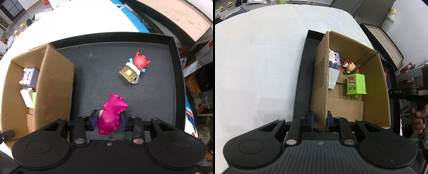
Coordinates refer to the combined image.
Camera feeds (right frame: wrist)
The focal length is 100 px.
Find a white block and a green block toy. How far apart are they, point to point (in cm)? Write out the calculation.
White block: at (333, 79), depth ~ 23.5 cm
Green block toy: at (356, 84), depth ~ 23.0 cm
Offset in the image plane ~ 5.8 cm
Depth offset = 23.5 - 23.0 = 0.5 cm
Total distance = sqrt(offset in the image plane**2 + depth offset**2) = sqrt(5.8**2 + 0.5**2) = 5.8 cm
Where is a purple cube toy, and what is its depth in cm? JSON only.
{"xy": [335, 58], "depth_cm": 24.0}
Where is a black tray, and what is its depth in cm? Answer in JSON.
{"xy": [300, 75], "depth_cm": 24.4}
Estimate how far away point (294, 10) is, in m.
0.317
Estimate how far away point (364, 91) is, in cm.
23.2
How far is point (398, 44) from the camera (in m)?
0.612
